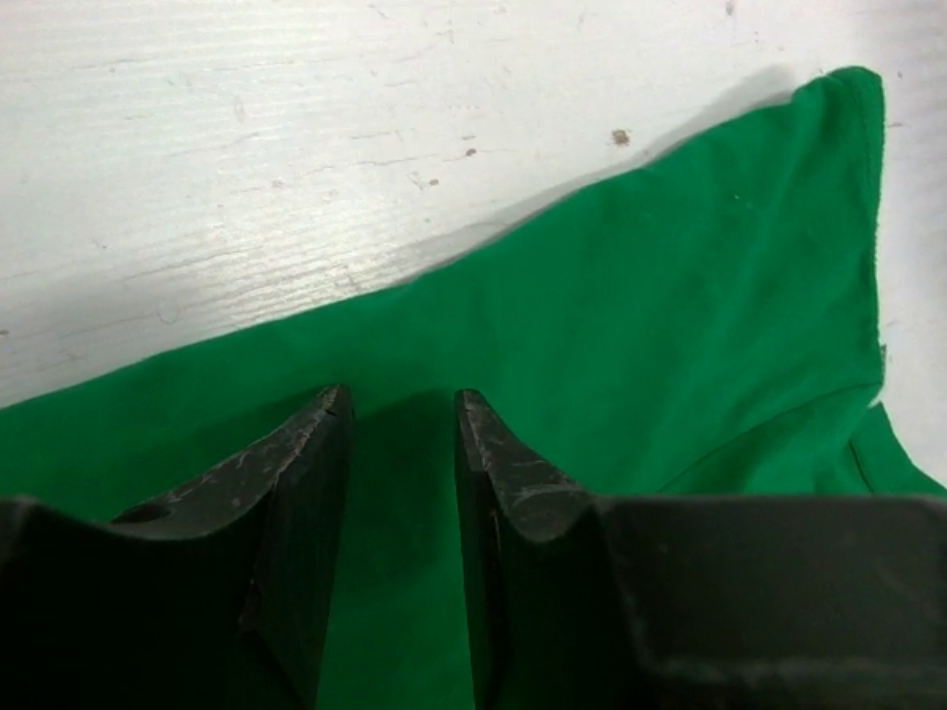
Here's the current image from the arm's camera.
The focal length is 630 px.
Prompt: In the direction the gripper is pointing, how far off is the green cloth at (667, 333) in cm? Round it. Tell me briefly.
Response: 4 centimeters.

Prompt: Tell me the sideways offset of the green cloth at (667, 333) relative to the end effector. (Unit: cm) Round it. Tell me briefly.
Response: Close to 8 centimeters to the right.

